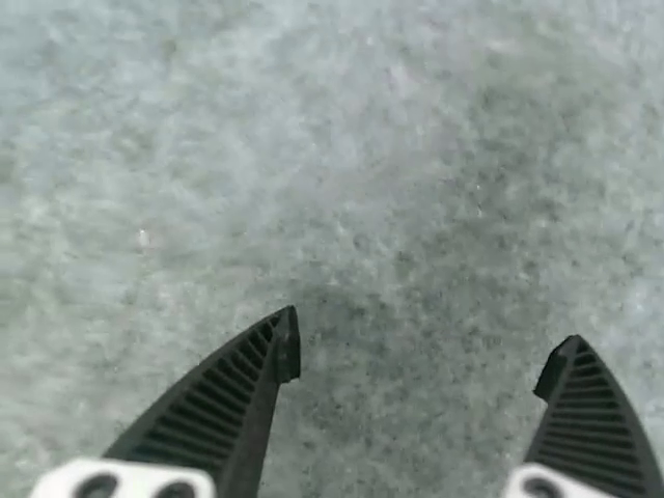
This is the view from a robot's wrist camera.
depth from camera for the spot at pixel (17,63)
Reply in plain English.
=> The depth at the spot at pixel (17,63) is 13.3 centimeters.
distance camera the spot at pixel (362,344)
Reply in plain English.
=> The spot at pixel (362,344) has a depth from the camera of 14.0 centimeters.
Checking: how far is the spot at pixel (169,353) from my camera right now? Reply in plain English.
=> Relative to the camera, the spot at pixel (169,353) sits at a depth of 13.4 centimeters.
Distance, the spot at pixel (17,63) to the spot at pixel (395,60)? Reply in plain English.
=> Taking depth into account, the spot at pixel (17,63) and the spot at pixel (395,60) are 11.0 centimeters apart.
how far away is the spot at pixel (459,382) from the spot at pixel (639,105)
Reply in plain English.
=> The spot at pixel (639,105) and the spot at pixel (459,382) are 10.8 centimeters apart.
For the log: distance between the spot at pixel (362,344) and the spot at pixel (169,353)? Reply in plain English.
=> The spot at pixel (362,344) and the spot at pixel (169,353) are 5.5 centimeters apart.
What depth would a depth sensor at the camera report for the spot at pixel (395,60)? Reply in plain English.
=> From the lens, the spot at pixel (395,60) is about 14.5 centimeters away.
